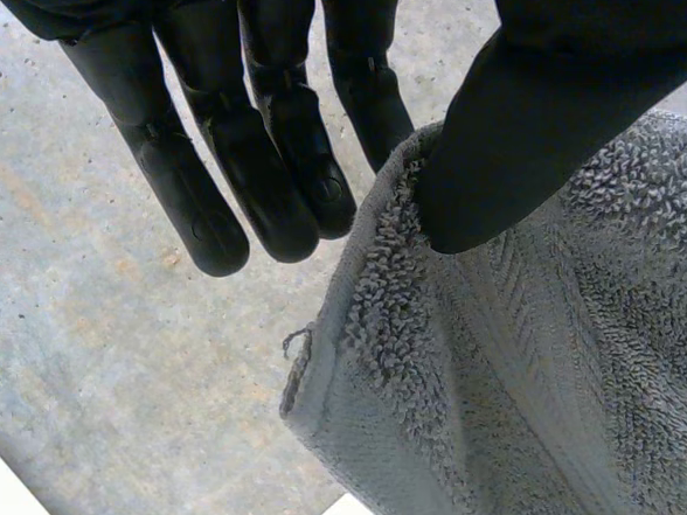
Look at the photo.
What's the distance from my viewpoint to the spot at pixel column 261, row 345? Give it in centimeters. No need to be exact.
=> Close to 64 centimetres.
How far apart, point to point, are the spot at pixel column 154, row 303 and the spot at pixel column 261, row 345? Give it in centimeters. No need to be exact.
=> They're about 16 centimetres apart.
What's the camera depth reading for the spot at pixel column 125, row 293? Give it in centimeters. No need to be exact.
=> Estimated at 61 centimetres.
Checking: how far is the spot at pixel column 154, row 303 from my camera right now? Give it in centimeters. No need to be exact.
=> Maybe 62 centimetres.
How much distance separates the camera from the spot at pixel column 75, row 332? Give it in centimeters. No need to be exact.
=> It's 60 centimetres away.
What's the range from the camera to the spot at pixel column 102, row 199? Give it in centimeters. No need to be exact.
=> Close to 62 centimetres.
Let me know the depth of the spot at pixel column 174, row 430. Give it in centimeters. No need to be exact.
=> I'd say 61 centimetres.
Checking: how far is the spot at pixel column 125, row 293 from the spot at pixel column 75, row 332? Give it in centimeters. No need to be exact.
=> 8 centimetres
